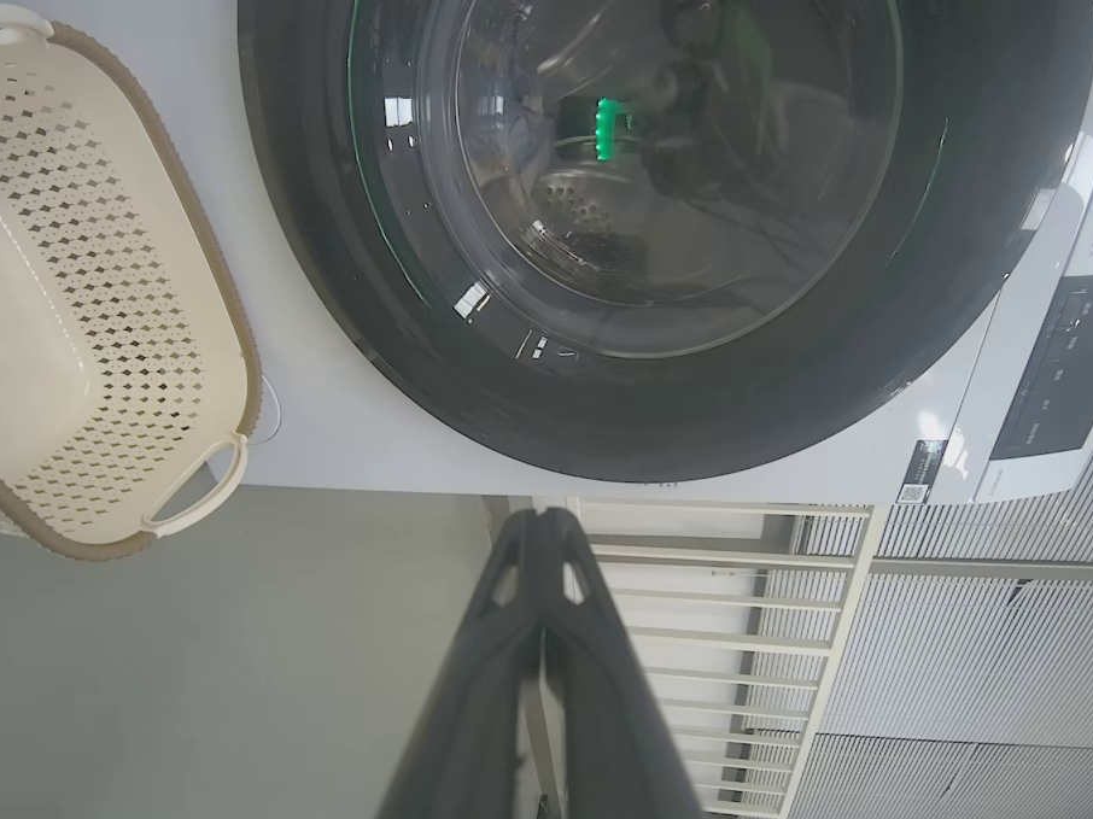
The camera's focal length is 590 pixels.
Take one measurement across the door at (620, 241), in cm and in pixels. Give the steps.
Real size: about 42.0 cm
Edge pixels: (290, 241), (1027, 241)
Size in the image = 1027 - 290 = 737 px
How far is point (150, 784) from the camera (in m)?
0.513
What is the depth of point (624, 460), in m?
0.428
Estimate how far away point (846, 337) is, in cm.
36.7
